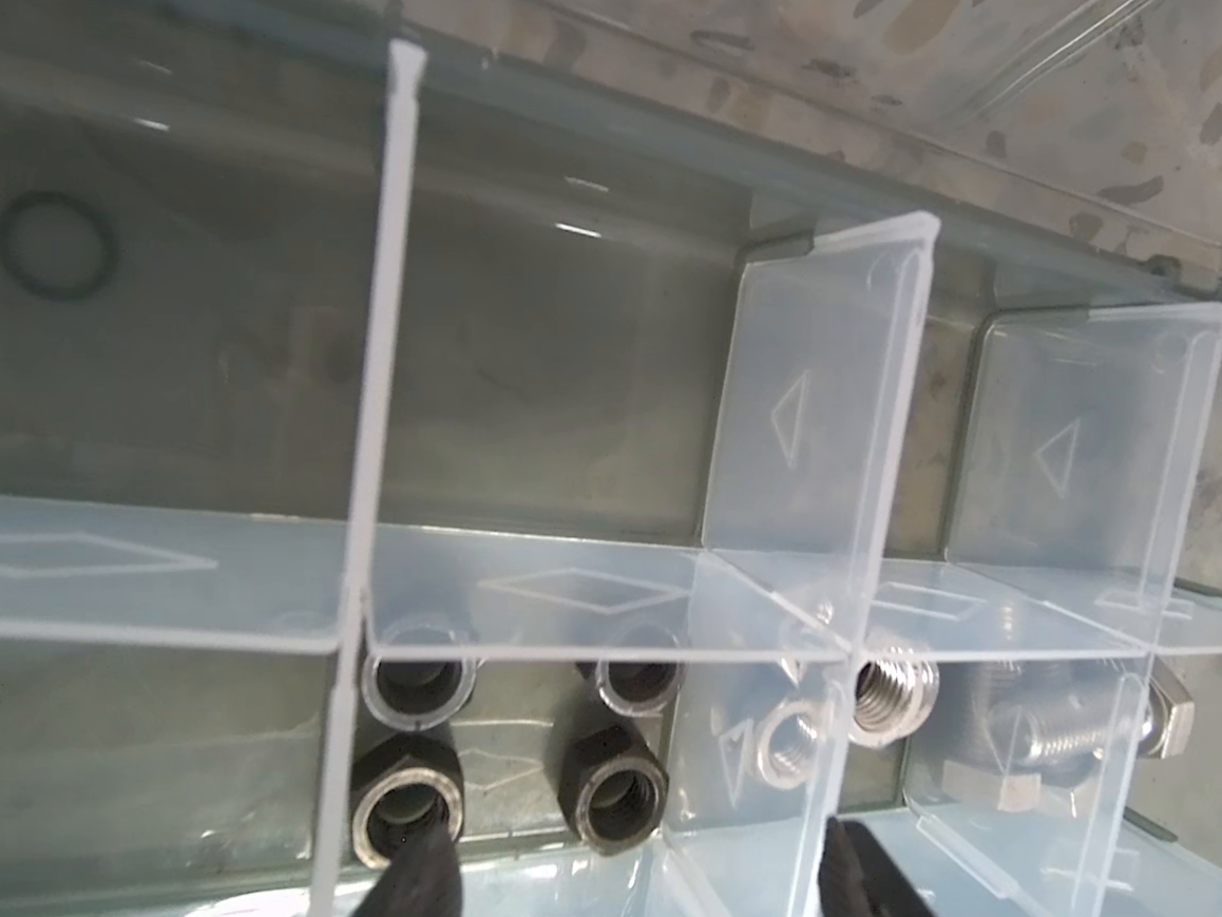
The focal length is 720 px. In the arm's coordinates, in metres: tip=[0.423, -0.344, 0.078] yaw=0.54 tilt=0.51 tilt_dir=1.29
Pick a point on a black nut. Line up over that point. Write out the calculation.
Black nut: at (613, 779)
Going straight down, the gripper lands at: (526, 685)
Error right in the image ~ 0.019 m
Error up in the image ~ -0.022 m
Image right, in the arm's axes = (cos(yaw), sin(yaw)) = (cos(0.54), sin(0.54)) = (0.858, 0.514)
Image up, in the arm's axes = (-sin(yaw), cos(yaw)) = (-0.514, 0.858)
Move = error right * image right + error up * image up = 0.019 * (0.858, 0.514) + (-0.022) * (-0.514, 0.858) = (0.028, -0.009) m
Goal = tip + move = (0.423, -0.344) + (0.028, -0.009) = (0.451, -0.353) m
Distance to move = sqrt(0.028**2 + (-0.009)**2) = 0.029 m
Lined up already (within 0.02 m)? 0.029 >= 0.02, so no
